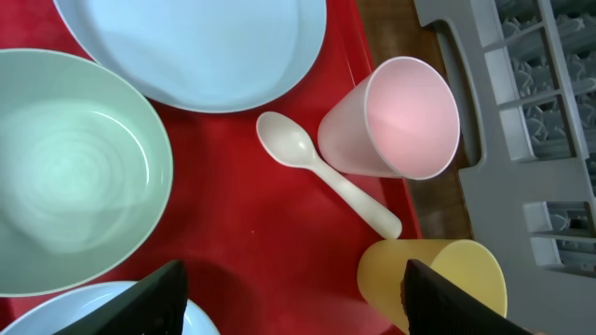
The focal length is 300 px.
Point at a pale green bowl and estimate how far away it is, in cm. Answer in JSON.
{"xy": [66, 177], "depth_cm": 18.6}
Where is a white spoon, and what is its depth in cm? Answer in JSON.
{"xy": [327, 172], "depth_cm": 24.3}
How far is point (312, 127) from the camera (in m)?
0.251
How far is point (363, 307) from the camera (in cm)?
25.2
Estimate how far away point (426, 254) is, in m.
0.188
